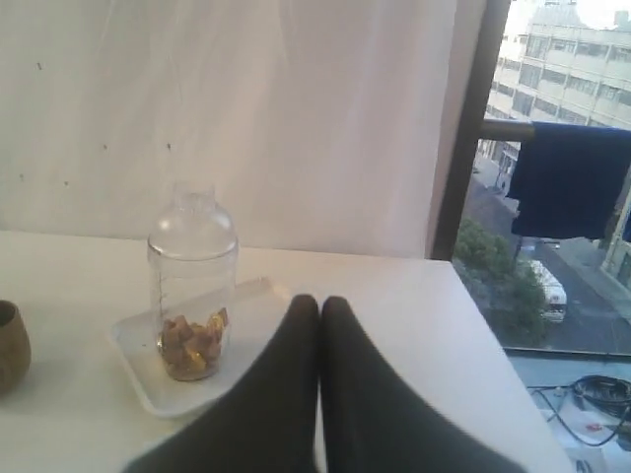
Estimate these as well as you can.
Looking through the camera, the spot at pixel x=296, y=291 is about 70.4 centimetres away.
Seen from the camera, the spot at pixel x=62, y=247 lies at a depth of 77.5 centimetres.
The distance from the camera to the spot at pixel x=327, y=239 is 81.3 centimetres.
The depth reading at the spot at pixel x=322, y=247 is 81.9 centimetres.
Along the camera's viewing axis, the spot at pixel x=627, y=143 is 126.9 centimetres out.
